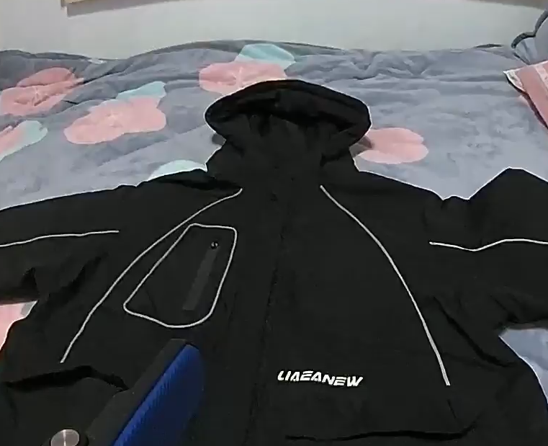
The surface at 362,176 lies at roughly 64.8 cm from the camera.
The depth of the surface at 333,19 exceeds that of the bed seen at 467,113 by 28.7 cm.
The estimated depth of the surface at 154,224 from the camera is 60.8 cm.
